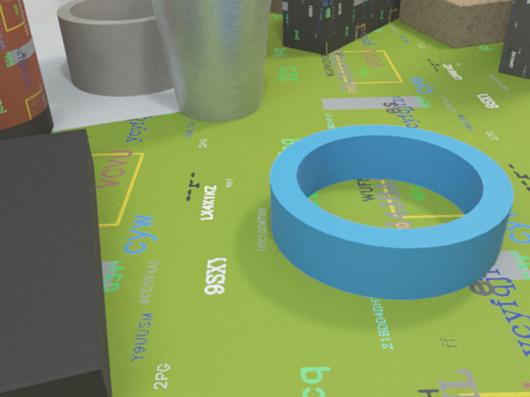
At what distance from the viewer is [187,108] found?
34.0cm

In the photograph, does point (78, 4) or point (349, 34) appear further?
point (349, 34)

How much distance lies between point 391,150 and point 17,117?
0.199m

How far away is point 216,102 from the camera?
330 millimetres

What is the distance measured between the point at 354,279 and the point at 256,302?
3.7 cm

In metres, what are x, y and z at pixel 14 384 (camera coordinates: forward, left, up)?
(0.149, 0.067, -0.050)

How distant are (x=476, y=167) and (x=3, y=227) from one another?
19.2 centimetres

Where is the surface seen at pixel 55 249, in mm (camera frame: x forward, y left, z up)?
(199, 74, -18)

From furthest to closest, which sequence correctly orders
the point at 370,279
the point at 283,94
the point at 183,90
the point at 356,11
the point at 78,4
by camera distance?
the point at 356,11
the point at 78,4
the point at 283,94
the point at 183,90
the point at 370,279

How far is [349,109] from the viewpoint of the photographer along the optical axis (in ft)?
1.146

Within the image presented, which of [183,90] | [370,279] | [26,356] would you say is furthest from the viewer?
[183,90]

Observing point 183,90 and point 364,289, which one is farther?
point 183,90

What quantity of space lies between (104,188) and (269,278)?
10.6 centimetres

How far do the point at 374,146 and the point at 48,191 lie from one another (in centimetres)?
14.9

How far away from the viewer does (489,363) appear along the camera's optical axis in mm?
180

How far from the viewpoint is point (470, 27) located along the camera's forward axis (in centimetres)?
43.6

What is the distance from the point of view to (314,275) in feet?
0.708

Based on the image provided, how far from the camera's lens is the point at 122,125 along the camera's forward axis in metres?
0.338

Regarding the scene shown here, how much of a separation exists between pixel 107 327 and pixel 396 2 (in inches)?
16.36

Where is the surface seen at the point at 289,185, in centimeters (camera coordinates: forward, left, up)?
(22.9, -1.0, 0.5)

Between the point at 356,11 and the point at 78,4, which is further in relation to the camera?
the point at 356,11

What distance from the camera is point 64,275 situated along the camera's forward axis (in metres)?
0.186

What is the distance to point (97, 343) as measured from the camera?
16.1cm
